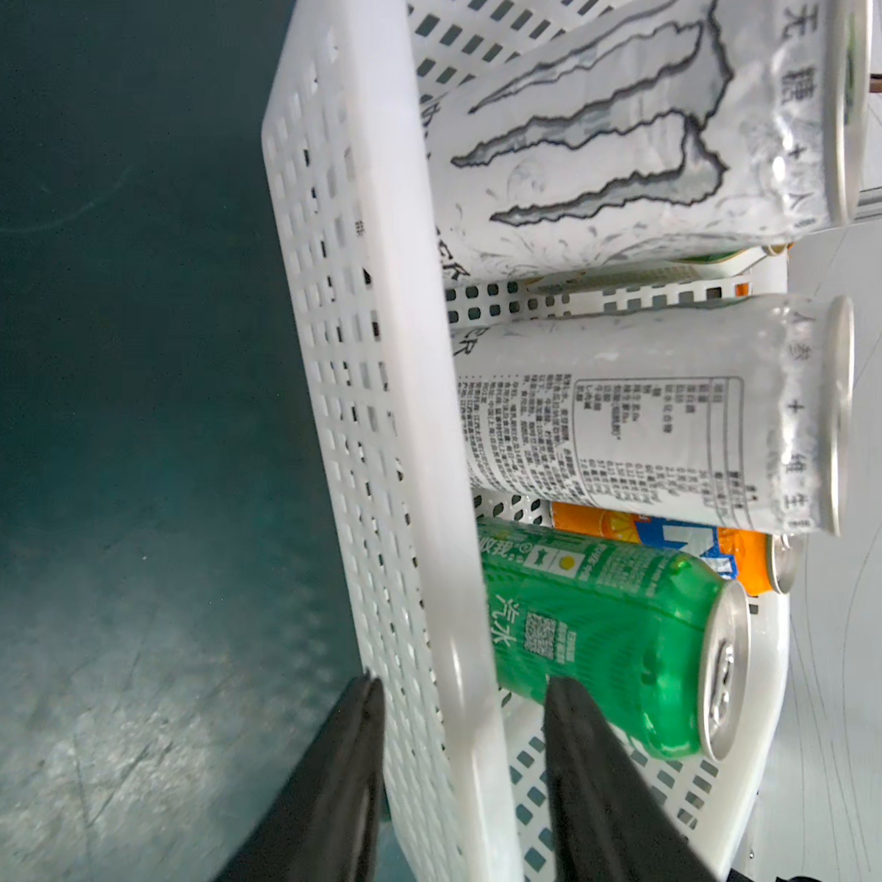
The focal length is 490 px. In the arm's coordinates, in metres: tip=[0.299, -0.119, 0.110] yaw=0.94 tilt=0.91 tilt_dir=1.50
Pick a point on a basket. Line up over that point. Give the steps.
Basket: pixel (374, 56)
Where the gripper would land: (469, 705)
Offset right in the image ≈ -0.025 m
Offset up in the image ≈ 0.099 m
Image right, in the arm's axes = (cos(yaw), sin(yaw)) = (cos(0.94), sin(0.94)) = (0.590, 0.808)
Image up, in the arm's axes = (-sin(yaw), cos(yaw)) = (-0.808, 0.590)
Move = offset right * image right + offset up * image up = -0.025 * (0.590, 0.808) + 0.099 * (-0.808, 0.590) = (-0.095, 0.038) m
Goal = tip + move = (0.299, -0.119) + (-0.095, 0.038) = (0.204, -0.081) m
Distance to move = sqrt((-0.095)^2 + 0.038^2) = 0.102 m
Already lined up (within 0.02 m)? 0.102 >= 0.02, so no
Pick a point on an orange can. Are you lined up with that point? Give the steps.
Orange can: pixel (761, 558)
Where the gripper would land: (469, 705)
Offset right in the image ≈ 0.161 m
Offset up in the image ≈ -0.005 m (as if seen from straight overhead; perspective puts the point's pixel above the landing spot)
Image right, in the arm's axes = (cos(yaw), sin(yaw)) = (cos(0.94), sin(0.94)) = (0.590, 0.808)
Image up, in the arm's axes = (-sin(yaw), cos(yaw)) = (-0.808, 0.590)
Move = offset right * image right + offset up * image up = 0.161 * (0.590, 0.808) + (-0.005) * (-0.808, 0.590) = (0.099, 0.127) m
Goal = tip + move = (0.299, -0.119) + (0.099, 0.127) = (0.398, 0.008) m
Distance to move = sqrt(0.099^2 + 0.127^2) = 0.161 m
Lined up (within 0.02 m)? 0.161 >= 0.02, so no
